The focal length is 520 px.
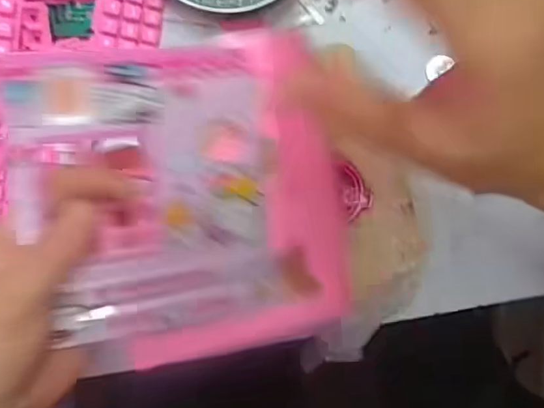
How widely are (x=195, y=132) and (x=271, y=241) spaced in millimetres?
76

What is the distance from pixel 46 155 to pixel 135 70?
0.177 ft

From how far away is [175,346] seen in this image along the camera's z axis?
0.297 m

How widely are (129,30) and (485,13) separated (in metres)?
0.302

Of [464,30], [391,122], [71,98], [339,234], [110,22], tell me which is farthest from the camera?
[110,22]

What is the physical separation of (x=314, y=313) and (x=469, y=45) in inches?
7.87

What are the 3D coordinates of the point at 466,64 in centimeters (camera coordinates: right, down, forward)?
(5.8, -4.2, 15.0)

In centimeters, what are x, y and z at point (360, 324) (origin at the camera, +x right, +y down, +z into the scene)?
(6.3, 8.4, 38.0)

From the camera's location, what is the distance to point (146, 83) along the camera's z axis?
9.28 inches

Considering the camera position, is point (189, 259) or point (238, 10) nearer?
point (189, 259)

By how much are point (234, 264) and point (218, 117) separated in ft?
0.257

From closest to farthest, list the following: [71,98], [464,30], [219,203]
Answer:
[464,30]
[71,98]
[219,203]

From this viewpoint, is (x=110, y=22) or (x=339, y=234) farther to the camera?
(x=110, y=22)

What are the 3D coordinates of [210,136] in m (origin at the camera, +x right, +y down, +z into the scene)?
(-0.029, -0.033, 0.253)

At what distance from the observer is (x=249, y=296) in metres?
0.288

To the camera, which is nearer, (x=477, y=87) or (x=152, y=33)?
(x=477, y=87)

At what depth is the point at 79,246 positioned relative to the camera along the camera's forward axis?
0.252 meters

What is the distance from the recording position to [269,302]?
0.296 metres

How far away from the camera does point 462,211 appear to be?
1.286 ft

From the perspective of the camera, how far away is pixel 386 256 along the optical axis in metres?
0.374

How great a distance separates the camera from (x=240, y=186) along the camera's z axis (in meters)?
0.268

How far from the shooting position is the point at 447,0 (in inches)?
5.50

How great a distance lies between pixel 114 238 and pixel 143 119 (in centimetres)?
6.9
